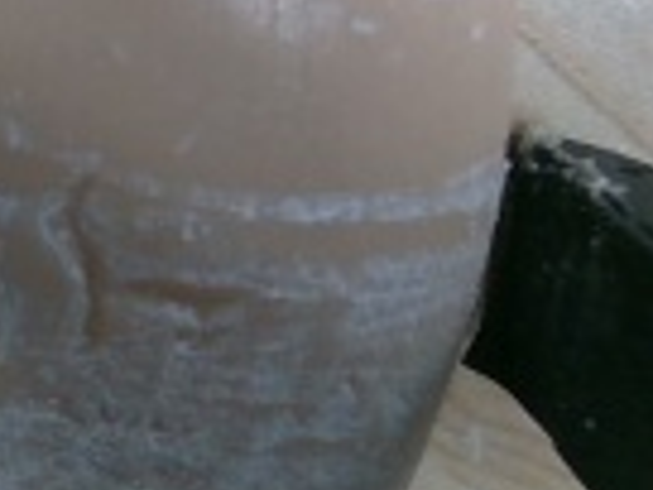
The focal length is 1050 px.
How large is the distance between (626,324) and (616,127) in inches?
1.13

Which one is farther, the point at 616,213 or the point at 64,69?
the point at 616,213

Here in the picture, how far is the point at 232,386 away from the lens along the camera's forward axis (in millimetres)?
73

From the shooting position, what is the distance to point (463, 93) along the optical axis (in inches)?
2.93

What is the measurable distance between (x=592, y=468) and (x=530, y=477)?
36 mm

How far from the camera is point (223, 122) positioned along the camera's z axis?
0.066 metres

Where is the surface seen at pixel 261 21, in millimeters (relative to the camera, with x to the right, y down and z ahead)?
(-4, -14, 65)

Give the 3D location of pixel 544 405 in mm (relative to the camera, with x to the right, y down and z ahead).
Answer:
(17, 13, 91)

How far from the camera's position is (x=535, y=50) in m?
0.100

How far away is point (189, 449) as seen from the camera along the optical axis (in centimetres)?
7.4

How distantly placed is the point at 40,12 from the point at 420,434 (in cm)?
4.4

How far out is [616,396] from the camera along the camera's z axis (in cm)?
8.5

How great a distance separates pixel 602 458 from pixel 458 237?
0.071ft

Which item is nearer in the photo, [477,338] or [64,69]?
[64,69]

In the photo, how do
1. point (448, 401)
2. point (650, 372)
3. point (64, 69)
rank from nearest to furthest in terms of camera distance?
point (64, 69) → point (650, 372) → point (448, 401)

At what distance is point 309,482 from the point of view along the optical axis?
0.080 m

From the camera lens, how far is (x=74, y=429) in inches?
2.80

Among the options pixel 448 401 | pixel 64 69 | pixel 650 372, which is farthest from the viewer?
pixel 448 401

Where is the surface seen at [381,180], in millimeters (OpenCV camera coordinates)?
(3, -4, 72)

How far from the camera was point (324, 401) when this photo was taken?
7.7 cm

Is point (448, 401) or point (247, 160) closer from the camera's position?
point (247, 160)
